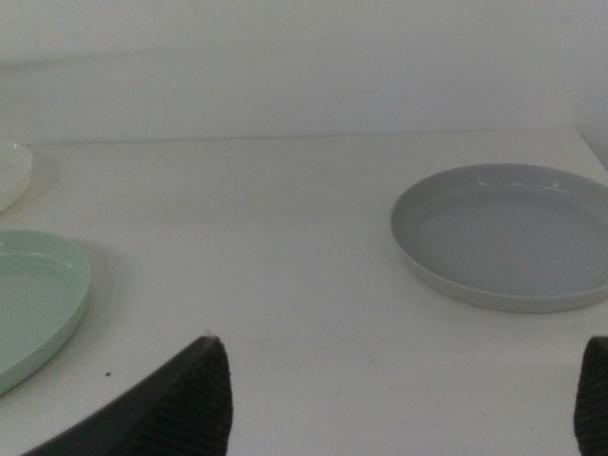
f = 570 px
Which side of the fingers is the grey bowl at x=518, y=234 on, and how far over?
Right: 0.103 metres
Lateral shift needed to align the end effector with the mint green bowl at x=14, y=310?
Left: 0.243 metres
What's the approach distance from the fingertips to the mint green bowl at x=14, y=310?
0.234 metres
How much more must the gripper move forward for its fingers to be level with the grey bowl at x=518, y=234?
0.310 metres
